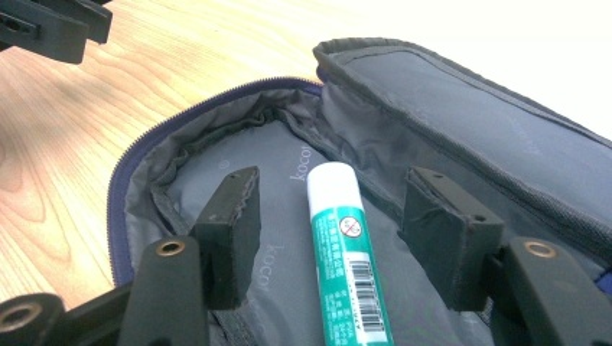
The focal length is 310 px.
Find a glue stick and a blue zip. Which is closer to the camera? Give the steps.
Glue stick: at (355, 320), depth ≈ 11.0 cm
Blue zip: at (156, 134), depth ≈ 16.4 cm
Comparison: 11.0 < 16.4
Closer: glue stick
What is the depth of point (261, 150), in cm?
19.3
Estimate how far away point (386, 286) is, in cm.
13.8
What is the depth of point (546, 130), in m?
0.16
